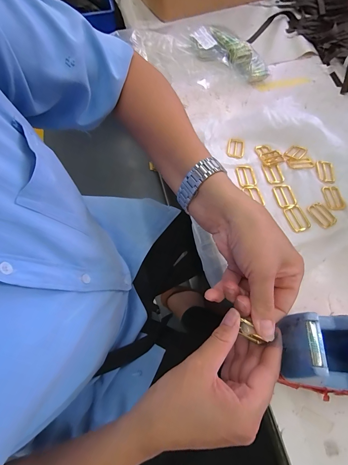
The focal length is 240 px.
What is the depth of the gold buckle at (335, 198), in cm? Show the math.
Opposite edges: (326, 186), (338, 210)
Physical span ≈ 4.5 cm
Span in the image = √((338 − 326)² + (210 − 186)²) = 27 px
Depth = focal length × physical span ÷ span in the image = 240 × 4.5 ÷ 27 = 40.0 cm
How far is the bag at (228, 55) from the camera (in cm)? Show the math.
Opposite edges: (190, 34), (268, 72)
Physical span ≈ 21.0 cm
Span in the image = √((268 − 190)² + (72 − 34)²) = 87 px
Depth = focal length × physical span ÷ span in the image = 240 × 21.0 ÷ 87 = 57.9 cm
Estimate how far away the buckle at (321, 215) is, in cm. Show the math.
Opposite edges: (312, 204), (331, 226)
Physical span ≈ 4.7 cm
Span in the image = √((331 − 312)² + (226 − 204)²) = 29 px
Depth = focal length × physical span ÷ span in the image = 240 × 4.7 ÷ 29 = 38.9 cm
